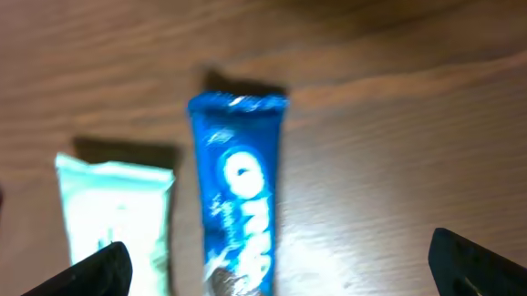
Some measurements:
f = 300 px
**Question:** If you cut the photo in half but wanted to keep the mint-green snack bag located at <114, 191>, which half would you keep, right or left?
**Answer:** Left

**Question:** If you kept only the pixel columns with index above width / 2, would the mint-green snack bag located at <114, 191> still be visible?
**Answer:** No

